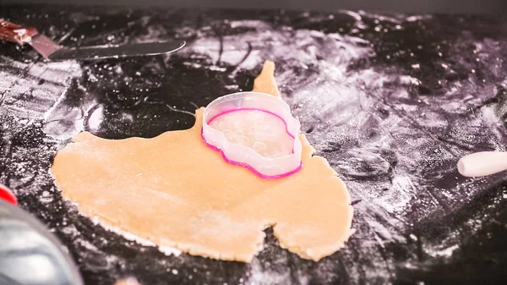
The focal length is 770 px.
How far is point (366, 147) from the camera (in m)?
0.706
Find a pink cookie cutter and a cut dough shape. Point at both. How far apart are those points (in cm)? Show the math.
Pink cookie cutter: pixel (248, 151), depth ≈ 66.4 cm
Cut dough shape: pixel (204, 194), depth ≈ 64.2 cm
Offset across the image ≈ 5.0 cm
Depth offset = 66.4 - 64.2 = 2.2 cm
Straight-line distance = √(offset across the image² + depth offset²) = √(5.0² + 2.2²) = 5.5 cm
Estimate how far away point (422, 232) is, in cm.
62.2
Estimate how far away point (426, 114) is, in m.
0.754
